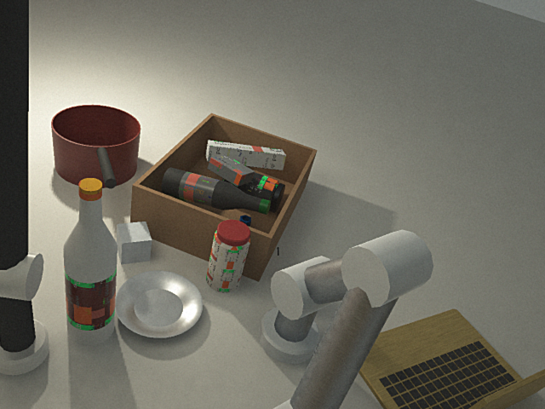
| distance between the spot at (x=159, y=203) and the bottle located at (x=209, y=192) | 0.106 m |
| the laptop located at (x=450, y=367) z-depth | 0.897 m |
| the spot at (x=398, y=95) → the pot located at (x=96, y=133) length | 1.308 m |
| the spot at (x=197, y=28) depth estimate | 2.166 m |
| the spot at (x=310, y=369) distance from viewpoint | 0.659 m |
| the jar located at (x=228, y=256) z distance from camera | 0.868 m |
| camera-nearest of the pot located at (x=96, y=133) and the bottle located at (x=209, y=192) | the bottle |
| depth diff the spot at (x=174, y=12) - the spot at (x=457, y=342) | 1.329 m |
